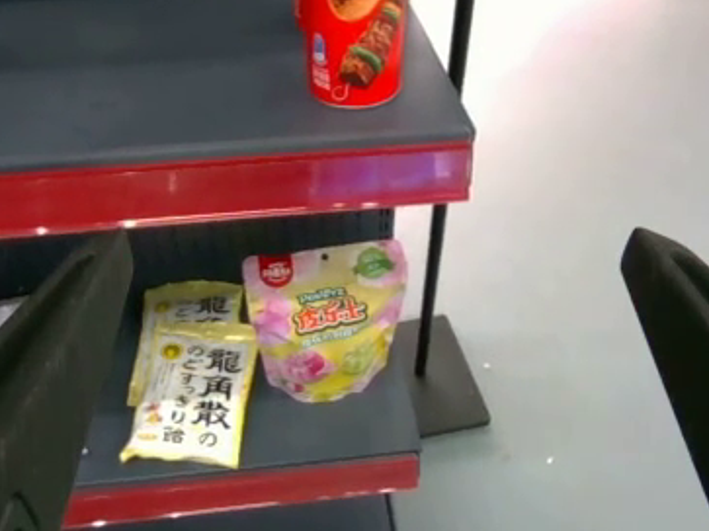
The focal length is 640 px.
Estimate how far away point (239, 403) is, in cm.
77.8
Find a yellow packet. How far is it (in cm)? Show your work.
Pixel: (190, 412)
Opposite edges: (147, 387), (245, 403)
Size in the image = √((245 − 147)² + (403 − 387)²) = 99 px
Real size ≈ 12.2 cm
Depth = focal length × real size / size in the image = 640 × 12.2 / 99 = 78.9 cm
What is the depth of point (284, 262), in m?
0.68
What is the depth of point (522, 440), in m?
1.40
